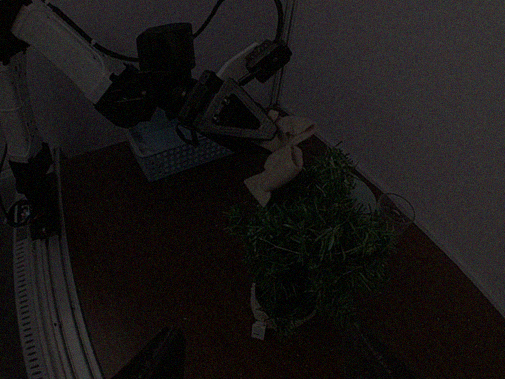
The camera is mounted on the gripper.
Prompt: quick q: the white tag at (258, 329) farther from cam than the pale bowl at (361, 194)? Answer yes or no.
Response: No

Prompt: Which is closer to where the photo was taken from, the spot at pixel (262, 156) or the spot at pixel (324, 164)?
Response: The spot at pixel (324, 164)

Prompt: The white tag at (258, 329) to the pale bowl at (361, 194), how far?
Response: 407 millimetres

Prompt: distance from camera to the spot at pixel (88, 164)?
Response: 627 millimetres

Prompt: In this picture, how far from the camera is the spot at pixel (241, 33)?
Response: 754 millimetres

